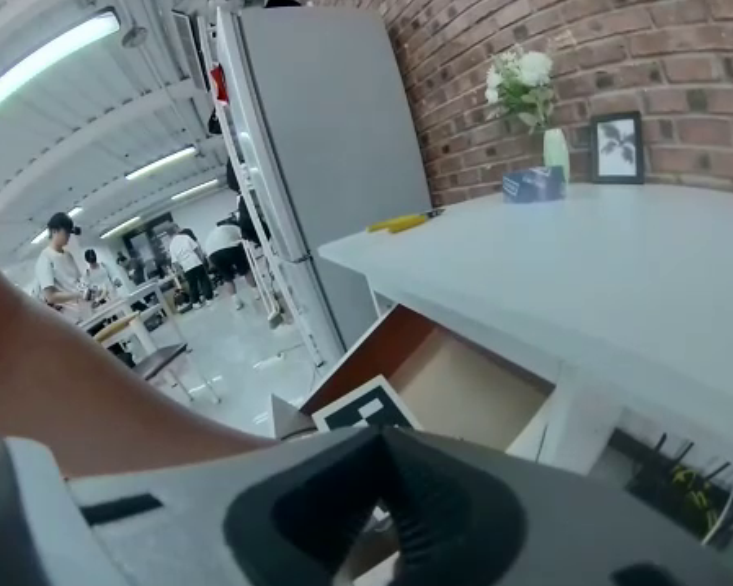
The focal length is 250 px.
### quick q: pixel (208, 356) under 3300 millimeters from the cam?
Yes.

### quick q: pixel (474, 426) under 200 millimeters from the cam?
No.

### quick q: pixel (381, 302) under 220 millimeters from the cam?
No.

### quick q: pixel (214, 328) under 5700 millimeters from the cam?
Yes.

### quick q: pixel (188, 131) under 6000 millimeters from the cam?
Yes.

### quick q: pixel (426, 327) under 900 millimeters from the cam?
Yes.

